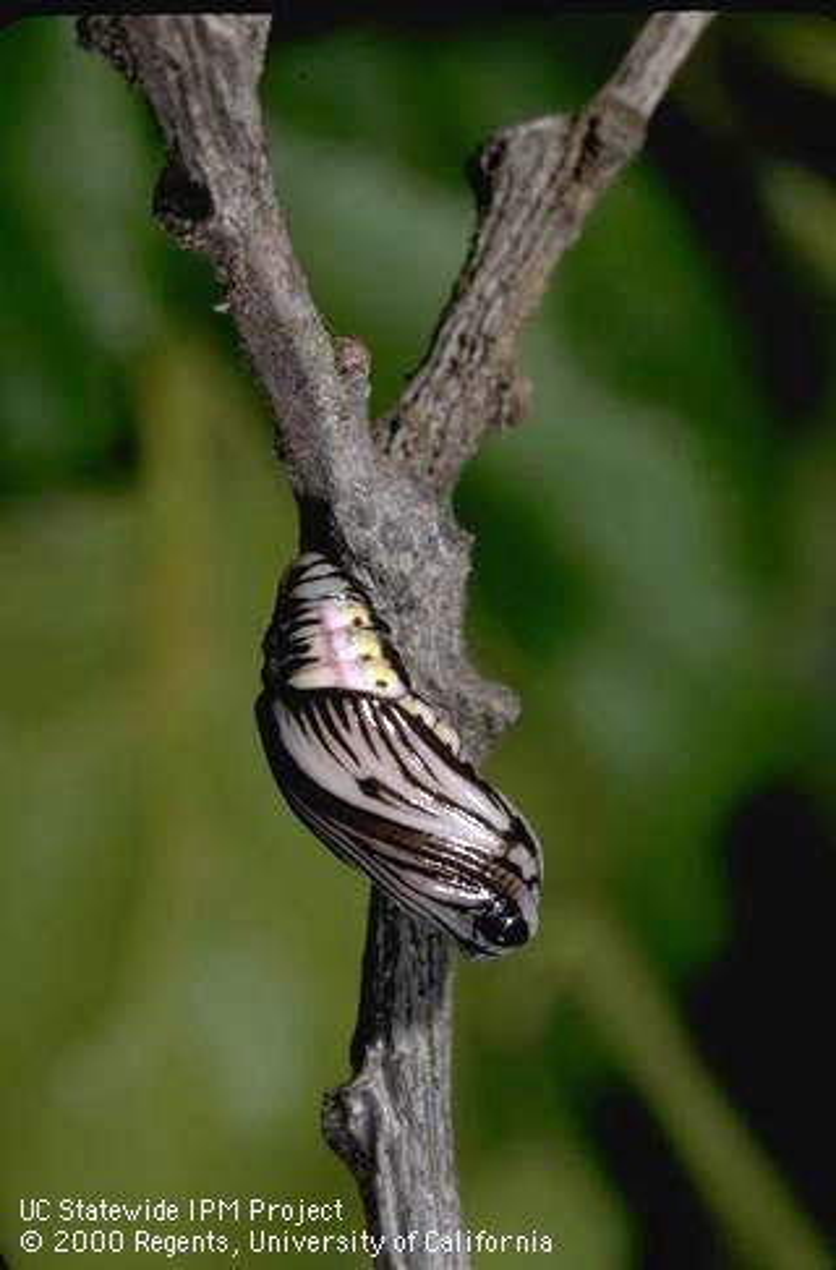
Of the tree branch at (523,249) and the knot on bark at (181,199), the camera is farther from the tree branch.
